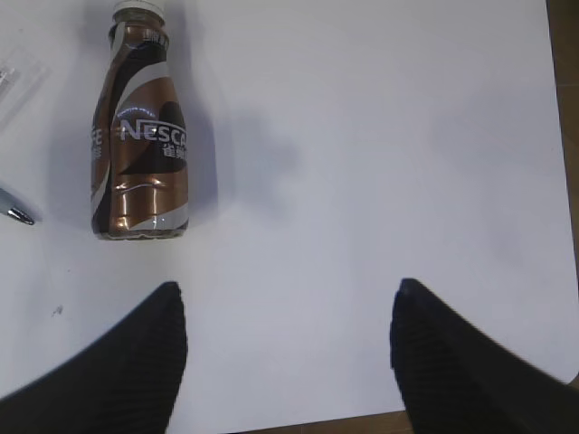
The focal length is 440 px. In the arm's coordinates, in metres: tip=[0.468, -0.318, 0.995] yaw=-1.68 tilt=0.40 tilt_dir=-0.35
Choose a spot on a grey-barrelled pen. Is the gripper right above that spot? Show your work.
Grey-barrelled pen: at (9, 208)
Spot straight below the gripper: (254, 223)
Gap right in the picture ≈ -0.162 m
Gap up in the picture ≈ 0.013 m
Picture right, in the arm's axes = (cos(yaw), sin(yaw)) = (cos(-1.68), sin(-1.68)) = (-0.109, -0.994)
Picture up, in the arm's axes = (-sin(yaw), cos(yaw)) = (0.994, -0.109)
Move = gap right × picture right + gap up × picture up = -0.162 × (-0.109, -0.994) + 0.013 × (0.994, -0.109) = (0.031, 0.160) m
Target = tip + move = (0.468, -0.318) + (0.031, 0.160) = (0.499, -0.158) m
Length of the move = √(0.031² + 0.160²) = 0.163 m
Lined up (within 0.02 m)? 0.163 ≥ 0.02, so no
